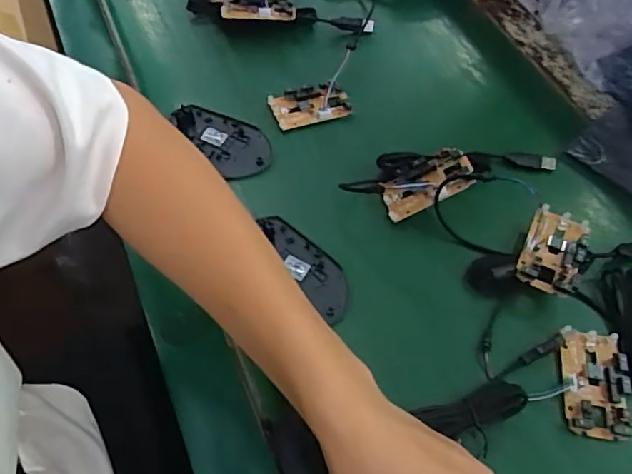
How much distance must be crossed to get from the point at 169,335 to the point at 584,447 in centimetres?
31.7

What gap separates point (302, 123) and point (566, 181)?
0.260m

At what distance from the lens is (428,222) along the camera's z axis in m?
0.489

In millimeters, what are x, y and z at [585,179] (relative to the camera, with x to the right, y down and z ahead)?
(259, -55, 525)

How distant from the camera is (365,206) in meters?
0.492

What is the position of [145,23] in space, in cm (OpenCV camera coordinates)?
(-19.8, -24.7, 63.5)

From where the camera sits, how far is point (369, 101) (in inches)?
22.48

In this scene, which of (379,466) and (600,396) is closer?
(379,466)

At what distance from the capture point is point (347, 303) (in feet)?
1.458

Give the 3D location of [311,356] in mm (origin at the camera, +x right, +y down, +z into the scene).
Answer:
(-2, 68, 309)

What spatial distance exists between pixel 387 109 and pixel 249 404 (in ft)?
1.071

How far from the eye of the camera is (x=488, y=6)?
0.664 meters

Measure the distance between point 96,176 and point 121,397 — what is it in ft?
1.388

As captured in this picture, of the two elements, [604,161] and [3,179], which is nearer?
[3,179]

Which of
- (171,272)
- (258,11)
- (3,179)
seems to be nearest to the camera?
(3,179)

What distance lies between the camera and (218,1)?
0.606 m

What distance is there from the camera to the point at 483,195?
19.80 inches

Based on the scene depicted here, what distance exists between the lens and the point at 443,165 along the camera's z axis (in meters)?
0.482

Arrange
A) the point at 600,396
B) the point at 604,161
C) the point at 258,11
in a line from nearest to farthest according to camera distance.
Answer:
1. the point at 600,396
2. the point at 604,161
3. the point at 258,11

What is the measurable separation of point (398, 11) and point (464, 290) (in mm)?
380

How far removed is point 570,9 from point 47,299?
876mm

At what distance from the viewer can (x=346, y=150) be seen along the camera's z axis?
527 millimetres

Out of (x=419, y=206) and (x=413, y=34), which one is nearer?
(x=419, y=206)
